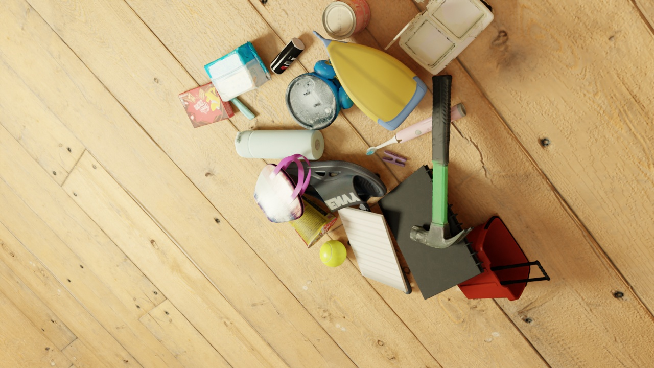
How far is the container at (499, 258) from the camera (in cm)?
91.5
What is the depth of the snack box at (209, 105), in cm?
110.2
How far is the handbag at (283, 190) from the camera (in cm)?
100.0
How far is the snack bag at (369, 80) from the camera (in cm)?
82.3
